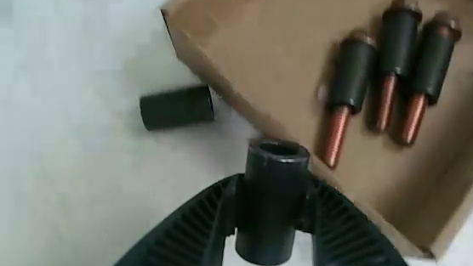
Operator: Going straight to the loose sleeve near (176,107) from the black sleeve near (272,211), does the wrist move toward the image's left or right side?
A. left B. right
Robot: A.
Operator: If the camera faces along -z, as in OpenGL, which would have the smaller z coordinate, the black sleeve near (272,211) or the loose sleeve near (176,107)?
A. the black sleeve B. the loose sleeve
Robot: B.
Operator: Assuming identical actual sizes, which would cover fewer pixels: the loose sleeve near (176,107) or the black sleeve near (272,211)?
A. the black sleeve B. the loose sleeve
Robot: B.
Operator: If the image were mirrored left-to-right, which side would the loose sleeve near (176,107) be on relative to the black sleeve near (272,211), left or right?
A. right B. left
Robot: A.
Operator: Suppose the photo is turned upside down. Does the black sleeve near (272,211) end up nearer the bottom than the loose sleeve near (176,107)?
A. no B. yes
Robot: A.
